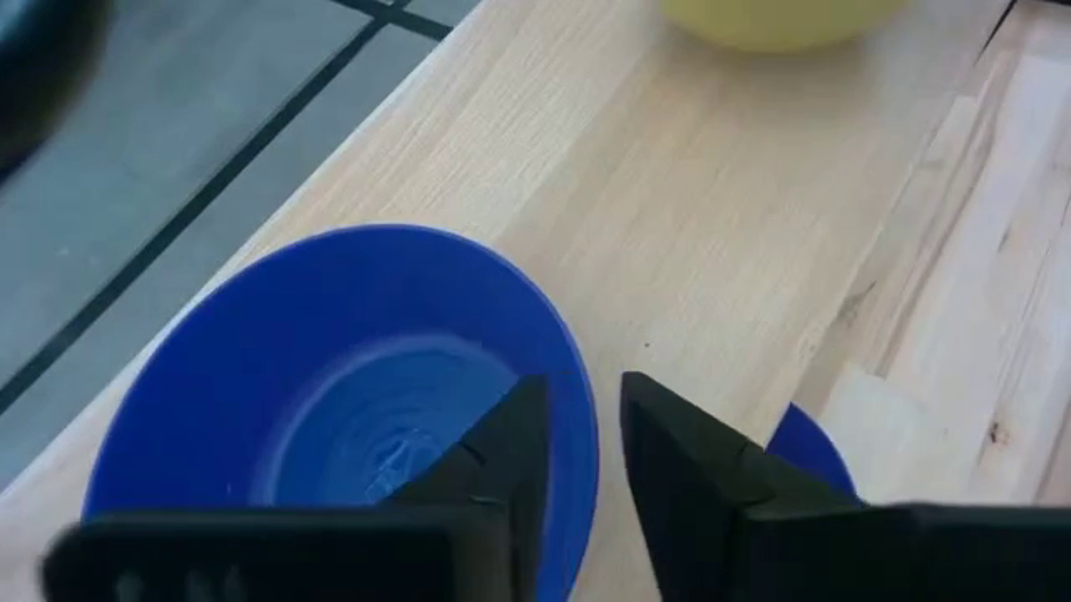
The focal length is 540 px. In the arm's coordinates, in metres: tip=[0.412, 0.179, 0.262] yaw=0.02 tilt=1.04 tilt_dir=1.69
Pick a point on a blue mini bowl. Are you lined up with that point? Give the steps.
Blue mini bowl: at (335, 402)
Spot straight below the gripper: (609, 499)
Offset right in the image: about -0.078 m
Offset up in the image: about 0.026 m
Image right, in the arm's axes = (cos(yaw), sin(yaw)) = (cos(0.02), sin(0.02)) = (1.000, 0.020)
Image up, in the arm's axes = (-sin(yaw), cos(yaw)) = (-0.020, 1.000)
Move = offset right * image right + offset up * image up = -0.078 * (1.000, 0.020) + 0.026 * (-0.020, 1.000) = (-0.079, 0.024) m
Goal = tip + move = (0.412, 0.179) + (-0.079, 0.024) = (0.333, 0.203) m
Distance to move = sqrt((-0.079)^2 + 0.024^2) = 0.083 m
Lined up (within 0.02 m)? 0.083 >= 0.02, so no
